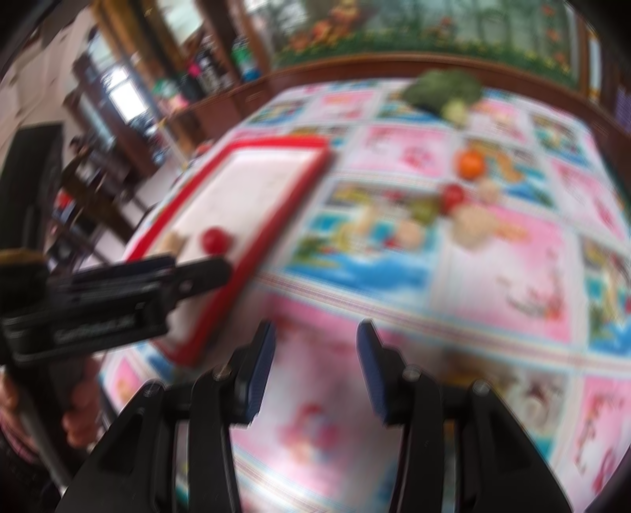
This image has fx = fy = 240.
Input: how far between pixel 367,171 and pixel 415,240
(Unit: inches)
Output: 4.8 inches
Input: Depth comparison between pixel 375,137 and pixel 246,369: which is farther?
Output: Pixel 375,137
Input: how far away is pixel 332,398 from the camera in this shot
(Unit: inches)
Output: 5.6 inches
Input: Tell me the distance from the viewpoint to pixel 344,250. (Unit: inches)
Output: 8.1 inches
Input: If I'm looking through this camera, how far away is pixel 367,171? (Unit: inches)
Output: 10.1 inches
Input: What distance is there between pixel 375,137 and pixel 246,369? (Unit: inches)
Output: 12.8 inches
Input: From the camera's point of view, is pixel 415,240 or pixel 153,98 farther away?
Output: Pixel 153,98
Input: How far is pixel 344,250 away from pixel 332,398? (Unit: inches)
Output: 4.7 inches
